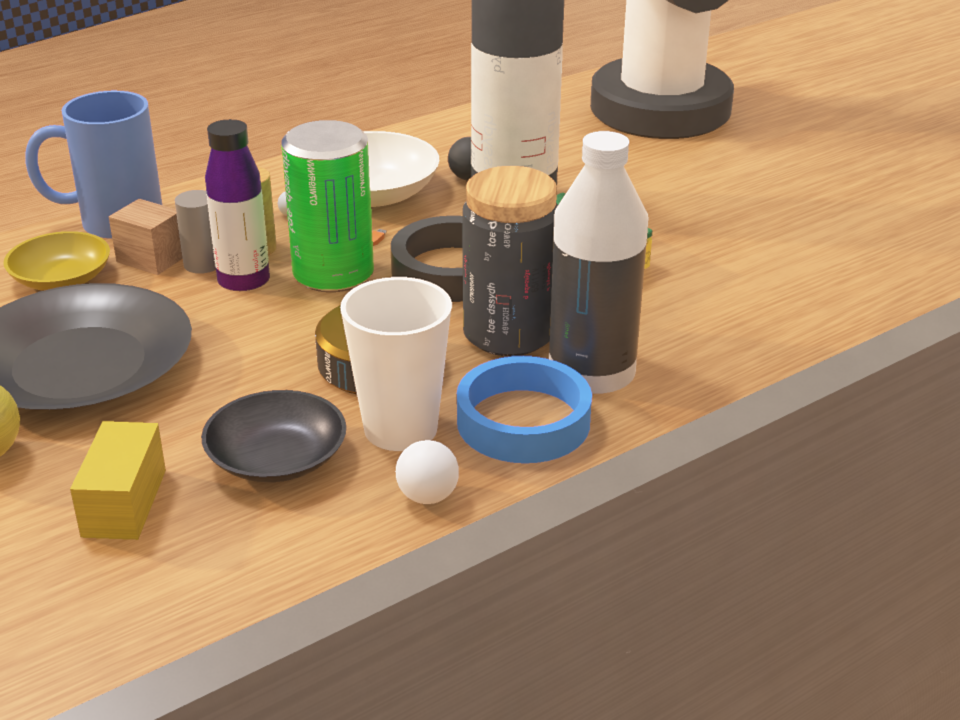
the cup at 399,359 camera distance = 0.84 m.
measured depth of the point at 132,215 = 1.08 m.
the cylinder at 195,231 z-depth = 1.06 m.
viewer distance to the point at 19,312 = 1.00 m.
